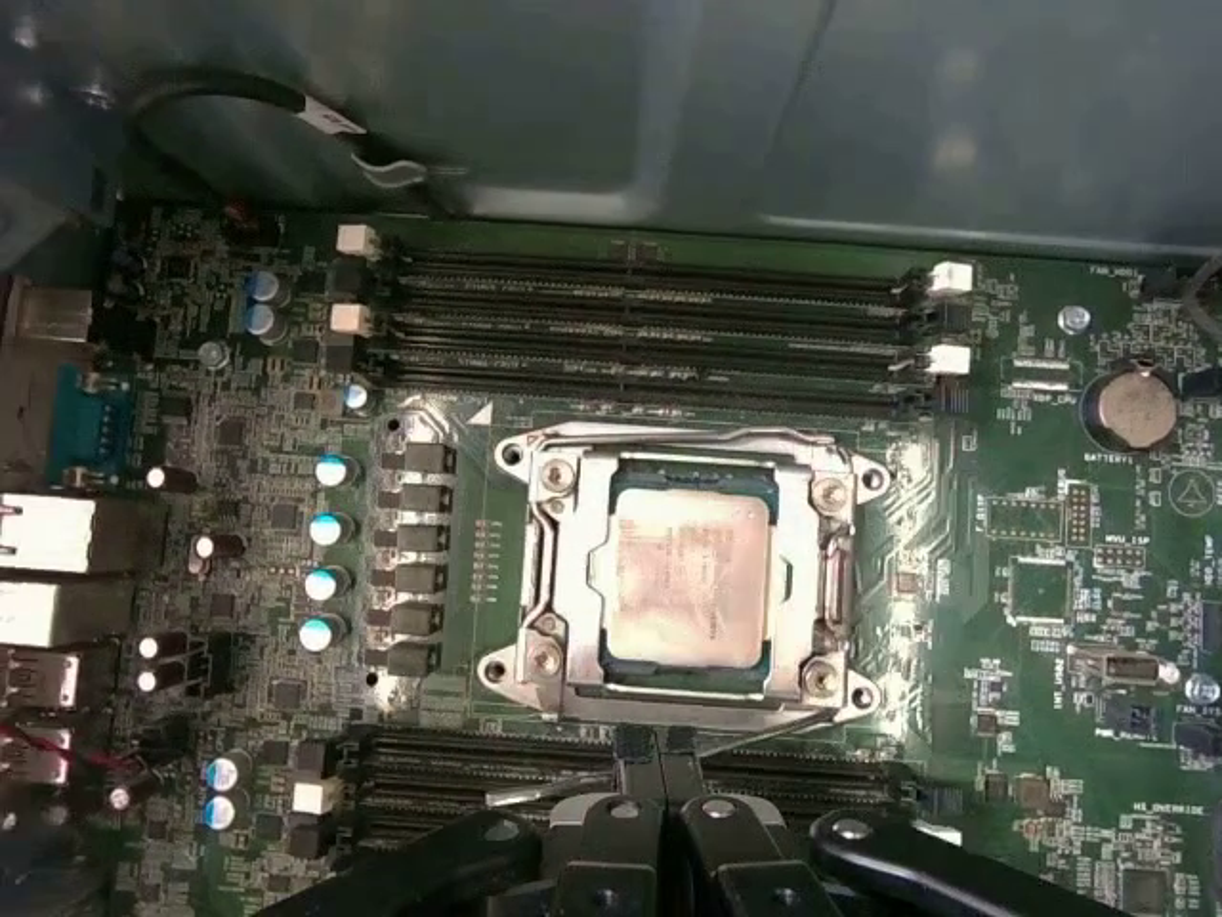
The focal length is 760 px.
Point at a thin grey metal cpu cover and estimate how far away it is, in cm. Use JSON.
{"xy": [825, 566], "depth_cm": 19.0}
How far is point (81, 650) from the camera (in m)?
0.181
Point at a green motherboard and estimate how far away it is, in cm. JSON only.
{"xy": [1032, 575], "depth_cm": 19.6}
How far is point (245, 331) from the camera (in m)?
0.201
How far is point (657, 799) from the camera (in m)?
0.123
